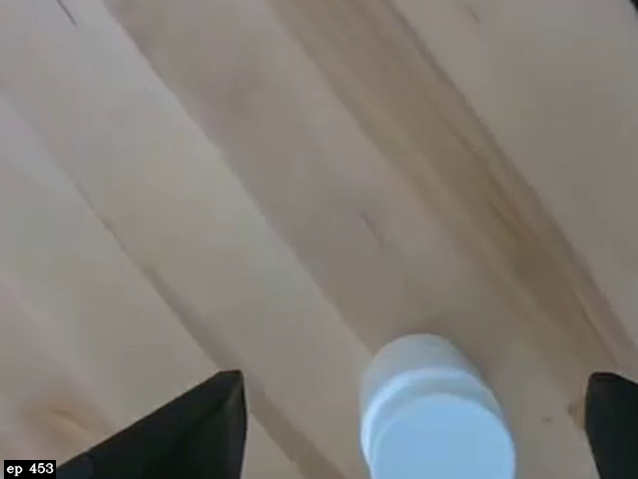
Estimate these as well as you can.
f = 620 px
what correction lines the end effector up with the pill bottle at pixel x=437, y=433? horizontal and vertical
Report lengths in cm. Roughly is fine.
right: 1 centimeter and down: 3 centimeters

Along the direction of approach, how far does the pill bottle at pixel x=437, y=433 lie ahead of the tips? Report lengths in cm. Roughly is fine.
approx. 4 centimeters

